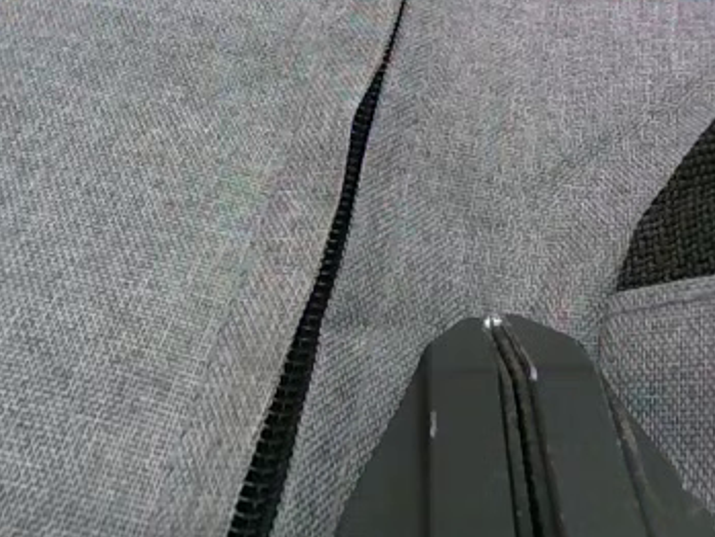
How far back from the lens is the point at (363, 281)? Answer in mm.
104 millimeters
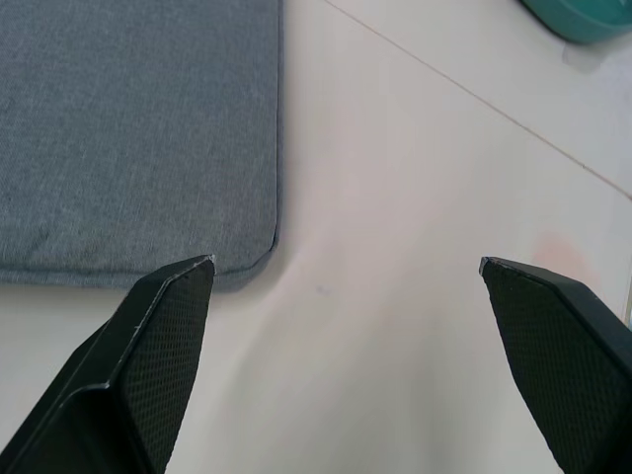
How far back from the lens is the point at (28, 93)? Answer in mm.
167 millimeters
